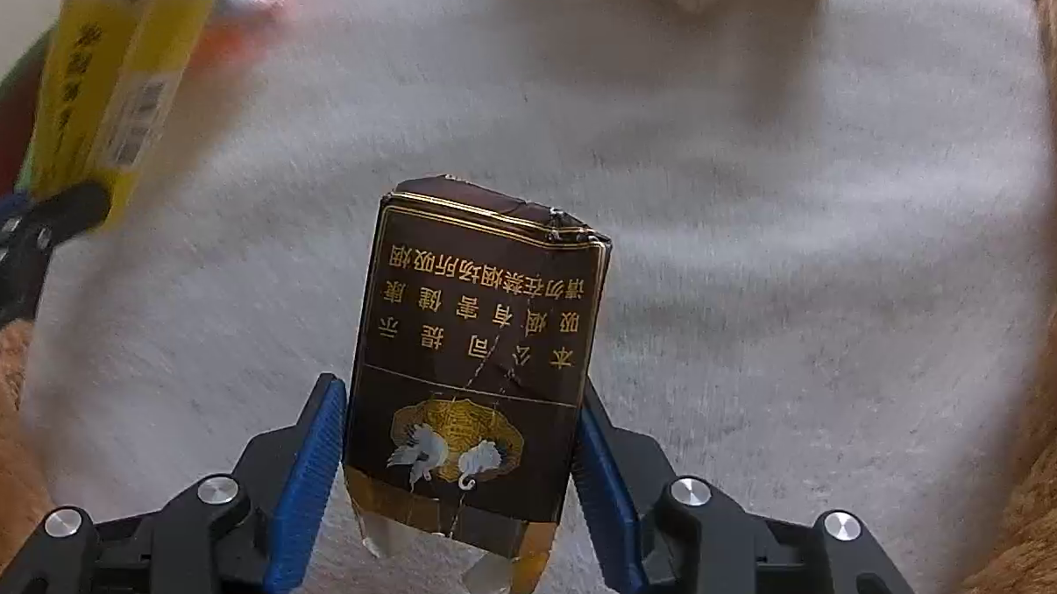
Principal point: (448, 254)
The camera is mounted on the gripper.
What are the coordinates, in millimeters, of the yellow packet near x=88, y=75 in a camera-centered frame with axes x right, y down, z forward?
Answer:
(-127, -64, 151)
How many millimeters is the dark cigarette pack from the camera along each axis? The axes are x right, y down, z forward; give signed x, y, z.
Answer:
(6, 8, 106)
